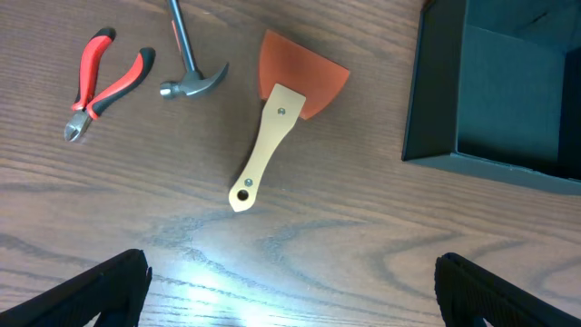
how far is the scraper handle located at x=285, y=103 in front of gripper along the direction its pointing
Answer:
213 mm
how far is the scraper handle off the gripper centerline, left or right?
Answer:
left: 7 mm
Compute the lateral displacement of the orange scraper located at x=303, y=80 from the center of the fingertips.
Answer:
right: 11 mm
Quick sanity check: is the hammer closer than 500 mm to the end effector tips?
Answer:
yes
